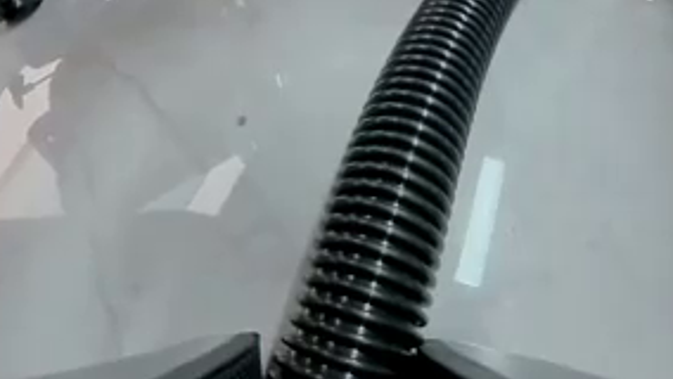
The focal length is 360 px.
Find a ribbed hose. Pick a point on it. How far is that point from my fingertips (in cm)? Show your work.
Where the fingertips would meet: pixel (317, 340), depth ~ 10.7 cm
Ribbed hose: pixel (408, 145), depth ~ 10.0 cm
Forward = object depth - fingertip depth = 10.0 - 10.7 = -0.7 cm
Right of the fingertips ~ 2.6 cm
Down from the fingertips ~ -6.0 cm
Straight-line distance = sqrt(forward**2 + right**2 + down**2) = sqrt((-0.7)**2 + 2.6**2 + (-6.0)**2) = 6.6 cm
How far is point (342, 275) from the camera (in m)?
0.094
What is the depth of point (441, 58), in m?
0.106
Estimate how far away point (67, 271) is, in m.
0.129
